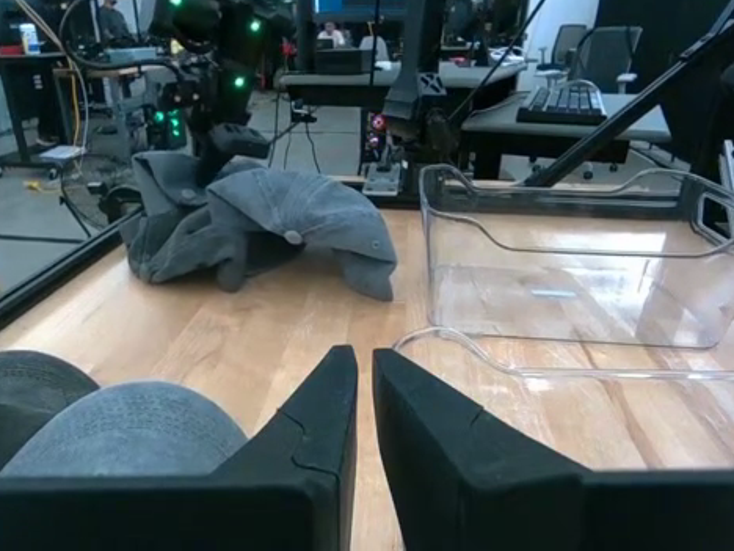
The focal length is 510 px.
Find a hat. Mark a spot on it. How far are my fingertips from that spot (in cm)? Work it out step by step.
Where the fingertips would meet: pixel (355, 362), depth: about 11.0 cm
Hat: pixel (141, 430), depth: about 23.7 cm
Ahead = object depth - fingertip depth = 23.7 - 11.0 = 12.7 cm
Right of the fingertips: about -8.8 cm
Down from the fingertips: about 5.5 cm
Distance = sqrt(ahead^2 + right^2 + down^2) = sqrt(12.7^2 + (-8.8)^2 + 5.5^2) = 16.4 cm
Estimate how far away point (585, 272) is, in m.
0.391
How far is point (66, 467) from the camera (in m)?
0.217
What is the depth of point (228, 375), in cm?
38.3
